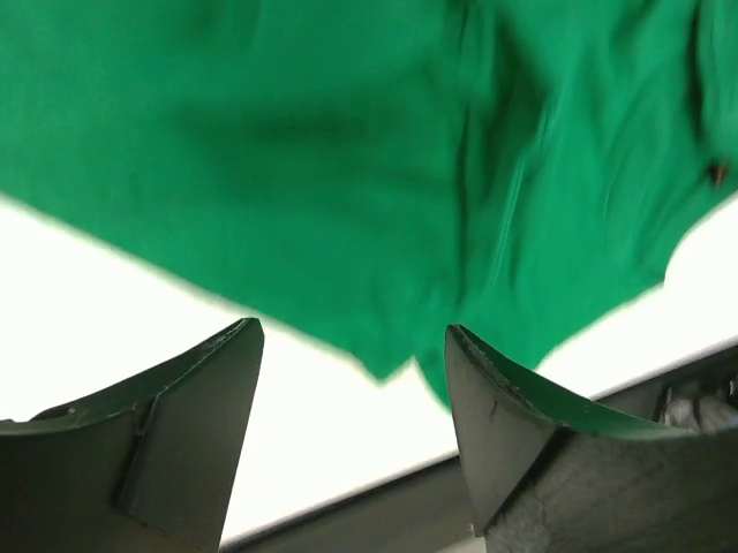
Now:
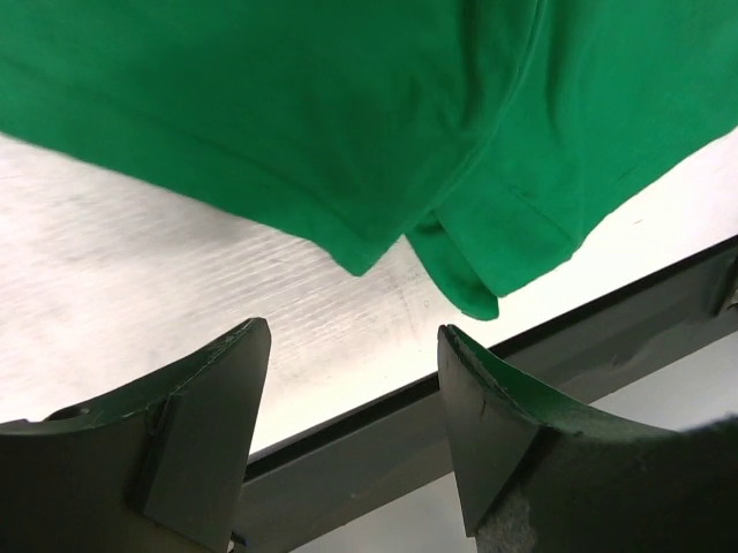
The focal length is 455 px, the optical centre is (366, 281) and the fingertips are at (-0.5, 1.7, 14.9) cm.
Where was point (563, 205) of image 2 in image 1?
[521, 344]
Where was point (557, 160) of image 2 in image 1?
[515, 318]
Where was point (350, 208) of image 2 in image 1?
[371, 320]
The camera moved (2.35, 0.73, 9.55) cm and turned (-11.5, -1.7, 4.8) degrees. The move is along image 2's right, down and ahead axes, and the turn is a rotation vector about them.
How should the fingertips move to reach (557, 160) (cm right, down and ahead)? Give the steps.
Same point in image 1: (515, 318)
Lens distortion: small
Corrected for the turn = (515, 318) rotated by (11.5, 1.7, -4.8) degrees = (530, 213)
Disparity in y = 213 - 160 = 53 px
Pixels from centre = 213 - 281 = -68 px
Depth = (focal length * move down - pixels from centre * move ahead) / disparity = (455 * 0.73 - (-68) * 9.55) / 53 = (332.15 - (-649.4)) / 53 = 981.55 / 53 = 18.5 cm
Right of the camera = (x - centre x) * depth / focal length = (557 - 366) * 18.5 / 455 = 7.8 cm
Down from the camera = (y - centre y) * depth / focal length = (160 - 281) * 18.5 / 455 = -4.9 cm
Offset = (right, down, depth) - fingertips = (7.8, -4.9, 18.5) - (-0.5, 1.7, 14.9) = (8.3, -6.6, 3.6) cm
Between the fingers? no
